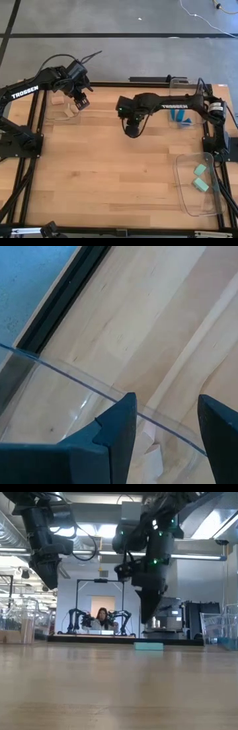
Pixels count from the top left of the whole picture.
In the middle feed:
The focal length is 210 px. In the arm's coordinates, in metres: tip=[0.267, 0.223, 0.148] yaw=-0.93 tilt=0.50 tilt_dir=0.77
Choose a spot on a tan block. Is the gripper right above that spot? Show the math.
Tan block: at (151, 452)
Where the gripper would land: (166, 401)
Gap right in the image ≈ -0.018 m
Gap up in the image ≈ -0.060 m
Image right, in the arm's axes = (cos(yaw), sin(yaw)) = (cos(-0.93), sin(-0.93)) = (0.598, -0.802)
Image up, in the arm's axes = (-sin(yaw), cos(yaw)) = (0.802, 0.598)
Move = gap right × image right + gap up × image up = -0.018 × (0.598, -0.802) + (-0.060) × (0.802, 0.598) = (-0.059, -0.021) m
Goal = tip + move = (0.267, 0.223) + (-0.059, -0.021) = (0.208, 0.202) m
Length of the move = √((-0.059)² + (-0.021)²) = 0.063 m
Lined up (within 0.02 m)? 0.063 ≥ 0.02, so no
